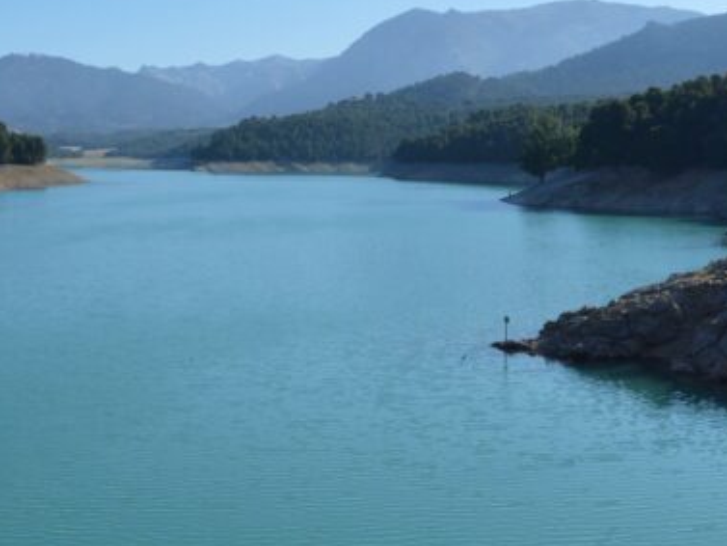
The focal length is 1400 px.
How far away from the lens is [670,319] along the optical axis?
49412 millimetres

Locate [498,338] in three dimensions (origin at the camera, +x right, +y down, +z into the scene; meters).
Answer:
(5.04, 2.47, 52.74)

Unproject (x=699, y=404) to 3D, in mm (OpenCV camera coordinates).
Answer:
(10034, 3946, 42450)

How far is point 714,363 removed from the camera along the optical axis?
150 ft

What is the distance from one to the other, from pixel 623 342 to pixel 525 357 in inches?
134

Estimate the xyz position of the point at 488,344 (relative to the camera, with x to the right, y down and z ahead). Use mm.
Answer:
(4569, 2621, 51422)

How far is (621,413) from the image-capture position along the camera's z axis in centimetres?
4072

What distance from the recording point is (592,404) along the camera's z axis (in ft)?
138

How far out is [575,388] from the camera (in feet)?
145

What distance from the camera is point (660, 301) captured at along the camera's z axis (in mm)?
50146

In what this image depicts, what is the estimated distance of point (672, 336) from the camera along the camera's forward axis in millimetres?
48979

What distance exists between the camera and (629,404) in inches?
1661

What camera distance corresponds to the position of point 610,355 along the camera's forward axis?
48510 millimetres
